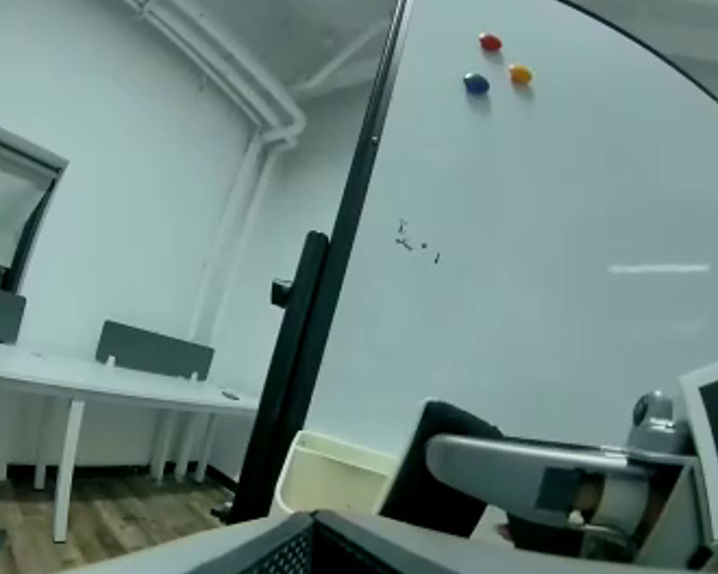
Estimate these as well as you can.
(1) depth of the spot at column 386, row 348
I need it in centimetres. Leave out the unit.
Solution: 27.3
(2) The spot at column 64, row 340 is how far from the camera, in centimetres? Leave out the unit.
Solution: 136.2
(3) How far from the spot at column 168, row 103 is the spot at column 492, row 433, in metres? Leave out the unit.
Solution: 2.519
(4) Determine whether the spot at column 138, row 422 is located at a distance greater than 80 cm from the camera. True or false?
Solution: True.
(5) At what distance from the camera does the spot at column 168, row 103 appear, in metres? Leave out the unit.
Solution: 1.883
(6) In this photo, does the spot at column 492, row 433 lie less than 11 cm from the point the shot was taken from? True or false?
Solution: False.
